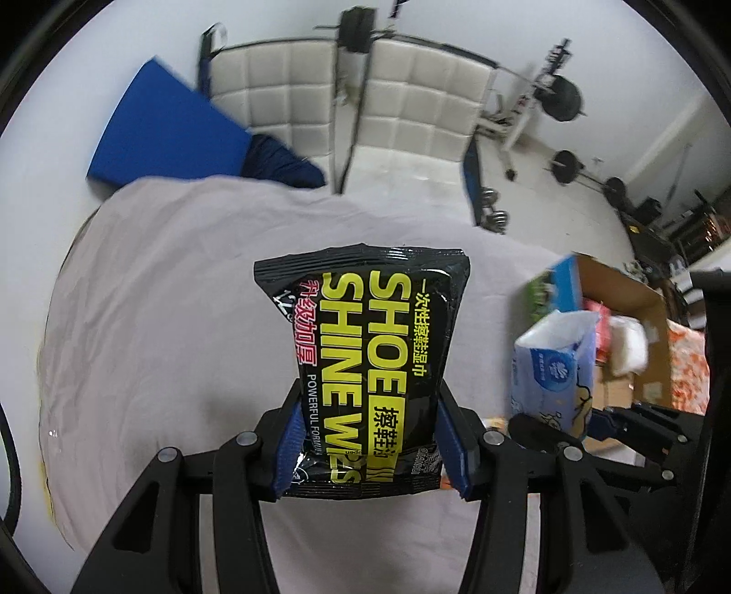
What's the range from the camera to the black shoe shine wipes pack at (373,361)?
0.098 m
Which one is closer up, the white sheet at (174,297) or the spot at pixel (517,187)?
the white sheet at (174,297)
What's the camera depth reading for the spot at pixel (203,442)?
0.254 m
